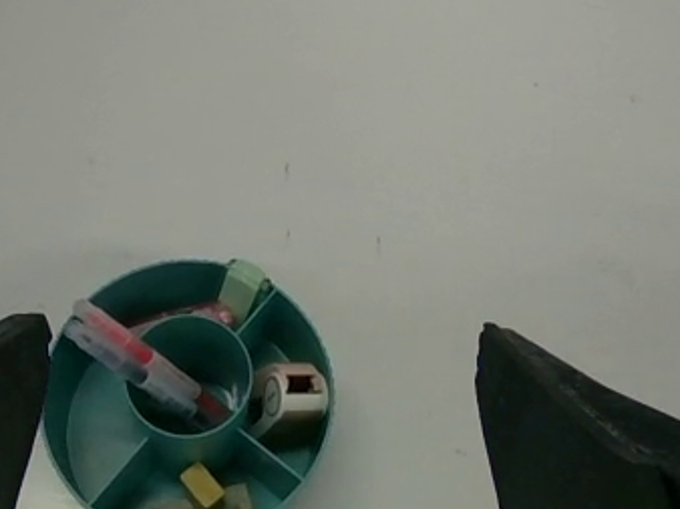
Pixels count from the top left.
Input: I want to know the distance between the gripper fingertips and the round teal organizer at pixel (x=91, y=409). [inches] No need to be exact.
Output: About 13 inches.
